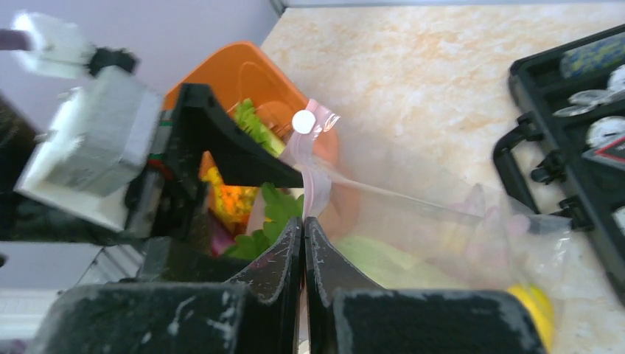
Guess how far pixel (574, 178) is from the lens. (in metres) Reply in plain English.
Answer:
The distance between the lens and pixel (574, 178) is 0.344 meters.
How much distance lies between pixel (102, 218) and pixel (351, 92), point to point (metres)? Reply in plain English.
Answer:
Measured in 3D, the distance from pixel (102, 218) to pixel (351, 92) is 0.528 meters.
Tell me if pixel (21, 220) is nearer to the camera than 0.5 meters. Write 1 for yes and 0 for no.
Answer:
1
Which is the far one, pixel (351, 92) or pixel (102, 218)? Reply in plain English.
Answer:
Of the pair pixel (351, 92) and pixel (102, 218), the one farther out is pixel (351, 92).
